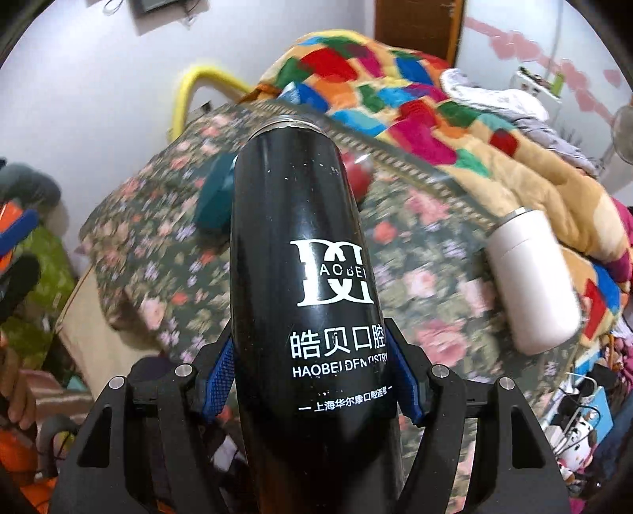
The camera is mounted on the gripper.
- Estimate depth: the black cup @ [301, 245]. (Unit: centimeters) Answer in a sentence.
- The depth is 9 cm.
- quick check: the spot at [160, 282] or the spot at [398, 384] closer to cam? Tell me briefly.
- The spot at [398, 384], by the look of it.
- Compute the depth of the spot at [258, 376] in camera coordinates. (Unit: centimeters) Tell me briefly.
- Around 7 cm.
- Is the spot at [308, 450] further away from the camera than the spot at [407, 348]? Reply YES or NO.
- NO.
